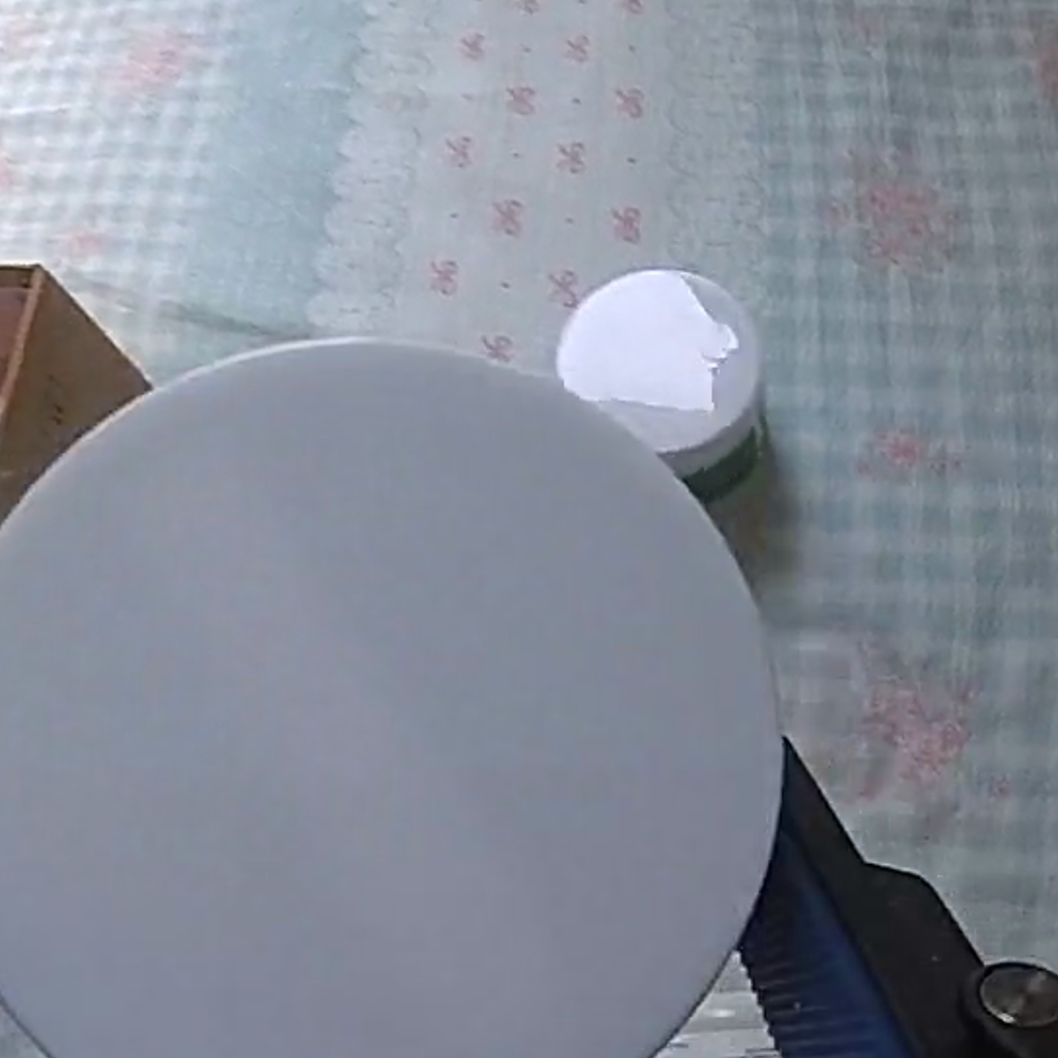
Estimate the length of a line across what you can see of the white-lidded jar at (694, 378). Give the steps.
Real size ≈ 7.4 cm
Endpoints: (591, 294), (763, 435)
Apparent size = √((763 - 591)² + (435 - 294)²) = 222 px
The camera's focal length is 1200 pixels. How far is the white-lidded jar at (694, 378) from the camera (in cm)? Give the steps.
Depth = focal length × real size / apparent size = 1200 × 7.4 / 222 = 40.0 cm
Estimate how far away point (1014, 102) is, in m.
0.430
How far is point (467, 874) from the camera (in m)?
0.083
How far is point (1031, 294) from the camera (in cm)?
39.8
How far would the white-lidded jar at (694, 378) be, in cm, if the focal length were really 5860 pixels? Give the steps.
Depth = focal length × real size / apparent size = 5860 × 7.4 / 222 = 195.3 cm
